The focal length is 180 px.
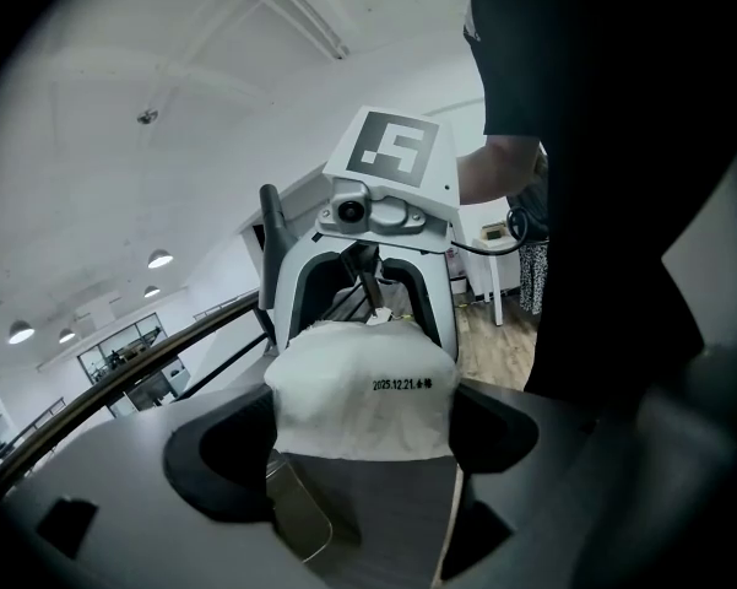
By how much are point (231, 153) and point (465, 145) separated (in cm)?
340.5

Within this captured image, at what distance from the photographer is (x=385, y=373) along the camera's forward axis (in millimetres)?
86

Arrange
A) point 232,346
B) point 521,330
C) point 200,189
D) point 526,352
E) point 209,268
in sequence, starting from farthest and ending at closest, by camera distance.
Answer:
point 209,268 → point 200,189 → point 232,346 → point 521,330 → point 526,352

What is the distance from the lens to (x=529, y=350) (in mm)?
1121

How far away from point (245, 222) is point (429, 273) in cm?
364.3

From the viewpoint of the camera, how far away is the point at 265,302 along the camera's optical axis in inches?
10.46

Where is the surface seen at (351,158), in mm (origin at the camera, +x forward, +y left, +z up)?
(112, 11, 95)

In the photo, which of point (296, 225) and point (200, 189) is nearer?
point (200, 189)

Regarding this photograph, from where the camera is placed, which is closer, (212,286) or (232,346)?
(232,346)

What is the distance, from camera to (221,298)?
13.814 feet

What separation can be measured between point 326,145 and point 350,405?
2.651 meters

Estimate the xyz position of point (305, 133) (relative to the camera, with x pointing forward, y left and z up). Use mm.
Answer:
(1847, 780, 2075)

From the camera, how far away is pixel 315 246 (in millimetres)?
140

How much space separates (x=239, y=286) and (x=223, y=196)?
2039 mm

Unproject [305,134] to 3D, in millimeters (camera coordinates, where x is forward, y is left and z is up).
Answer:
(1856, 781, 2061)

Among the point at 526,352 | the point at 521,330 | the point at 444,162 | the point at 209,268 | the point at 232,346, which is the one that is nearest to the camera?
the point at 444,162

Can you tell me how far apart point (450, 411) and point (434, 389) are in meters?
0.016

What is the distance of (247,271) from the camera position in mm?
3532

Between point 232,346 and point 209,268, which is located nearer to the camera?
point 232,346

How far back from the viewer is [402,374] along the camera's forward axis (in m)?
0.085

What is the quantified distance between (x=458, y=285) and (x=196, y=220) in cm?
524.6

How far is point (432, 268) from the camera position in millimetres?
128

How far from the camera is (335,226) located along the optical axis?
0.444 ft
